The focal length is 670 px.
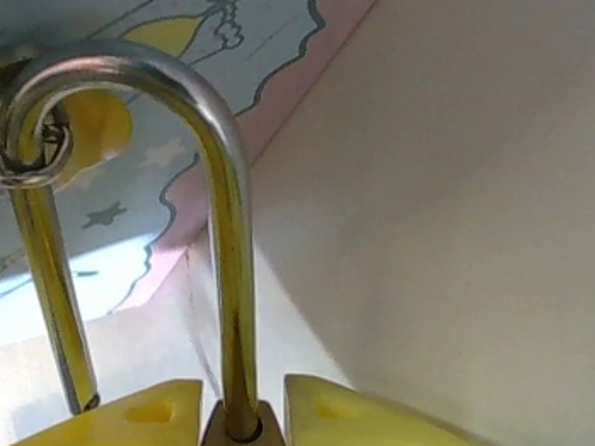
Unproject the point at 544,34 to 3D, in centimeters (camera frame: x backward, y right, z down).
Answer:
(-6.3, 2.3, -1.8)

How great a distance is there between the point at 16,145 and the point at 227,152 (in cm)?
2.0

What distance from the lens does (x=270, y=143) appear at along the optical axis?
0.101 metres

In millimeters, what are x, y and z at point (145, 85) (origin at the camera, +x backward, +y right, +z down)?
(-58, -14, -12)

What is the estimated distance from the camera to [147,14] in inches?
2.57

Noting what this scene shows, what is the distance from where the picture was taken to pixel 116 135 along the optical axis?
2.94 inches

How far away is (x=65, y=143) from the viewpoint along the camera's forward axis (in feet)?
0.220

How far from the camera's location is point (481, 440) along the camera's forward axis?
7.7 centimetres

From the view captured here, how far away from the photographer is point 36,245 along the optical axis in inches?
2.83

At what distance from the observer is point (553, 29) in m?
0.063

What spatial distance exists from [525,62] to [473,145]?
11mm

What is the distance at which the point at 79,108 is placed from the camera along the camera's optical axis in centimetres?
6.8

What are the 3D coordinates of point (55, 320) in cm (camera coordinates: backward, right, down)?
(-8.0, -3.0, 1.2)

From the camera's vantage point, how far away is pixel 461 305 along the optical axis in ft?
0.250
